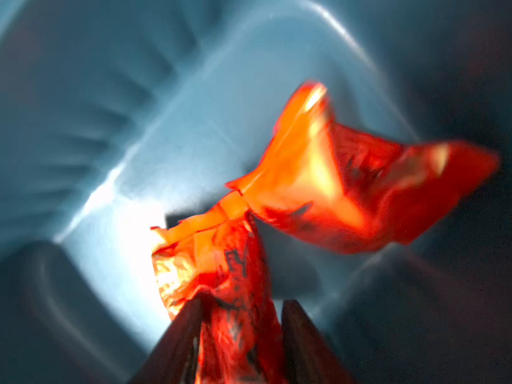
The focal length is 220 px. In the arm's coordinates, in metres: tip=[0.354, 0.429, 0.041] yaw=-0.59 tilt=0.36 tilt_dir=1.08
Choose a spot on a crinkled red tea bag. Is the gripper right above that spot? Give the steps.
Crinkled red tea bag: at (228, 263)
Where the gripper would land: (245, 311)
Error right in the picture ≈ -0.006 m
Error up in the picture ≈ 0.025 m
Picture right, in the arm's axes = (cos(yaw), sin(yaw)) = (cos(-0.59), sin(-0.59)) = (0.831, -0.556)
Picture up, in the arm's axes = (-sin(yaw), cos(yaw)) = (0.556, 0.831)
Move = error right × picture right + error up × picture up = -0.006 × (0.831, -0.556) + 0.025 × (0.556, 0.831) = (0.009, 0.024) m
Goal = tip + move = (0.354, 0.429) + (0.009, 0.024) = (0.363, 0.453) m
Length of the move = √(0.009² + 0.024²) = 0.026 m
Lined up (within 0.02 m)? 0.026 ≥ 0.02, so no
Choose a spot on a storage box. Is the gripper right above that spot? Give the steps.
Storage box: at (46, 133)
Where the gripper would land: (245, 311)
Error right in the picture ≈ -0.071 m
Error up in the picture ≈ 0.070 m
Picture right, in the arm's axes = (cos(yaw), sin(yaw)) = (cos(-0.59), sin(-0.59)) = (0.831, -0.556)
Picture up, in the arm's axes = (-sin(yaw), cos(yaw)) = (0.556, 0.831)
Move = error right × picture right + error up × picture up = -0.071 × (0.831, -0.556) + 0.070 × (0.556, 0.831) = (-0.020, 0.098) m
Goal = tip + move = (0.354, 0.429) + (-0.020, 0.098) = (0.334, 0.527) m
Length of the move = √((-0.020)² + 0.098²) = 0.100 m
Lined up (within 0.02 m)? 0.100 ≥ 0.02, so no
